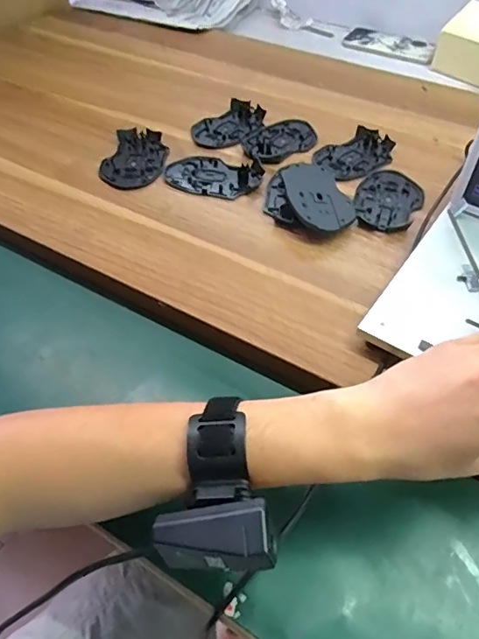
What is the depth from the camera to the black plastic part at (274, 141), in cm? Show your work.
Opposite edges: (246, 156), (313, 128)
Physical size across the line of sight: about 9.4 cm
Size in pixels = sqrt((313 - 246)^2 + (156 - 128)^2) = 73 px
Focal length: about 490 px
Distance = focal length * physical size / size in pixels = 490 * 9.4 / 73 = 63.1 cm
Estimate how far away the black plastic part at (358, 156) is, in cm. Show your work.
Opposite edges: (311, 160), (395, 143)
Physical size across the line of sight: about 10.7 cm
Size in pixels = sqrt((395 - 311)^2 + (160 - 143)^2) = 86 px
Distance = focal length * physical size / size in pixels = 490 * 10.7 / 86 = 61.0 cm
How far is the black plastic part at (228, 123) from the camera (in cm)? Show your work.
Opposite edges: (198, 146), (258, 104)
Physical size across the line of sight: about 9.9 cm
Size in pixels = sqrt((258 - 198)^2 + (146 - 104)^2) = 73 px
Distance = focal length * physical size / size in pixels = 490 * 9.9 / 73 = 66.5 cm
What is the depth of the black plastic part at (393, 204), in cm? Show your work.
Opposite edges: (352, 200), (424, 200)
Physical size across the line of sight: about 8.2 cm
Size in pixels = 424 - 352 = 72 px
Distance = focal length * physical size / size in pixels = 490 * 8.2 / 72 = 55.8 cm
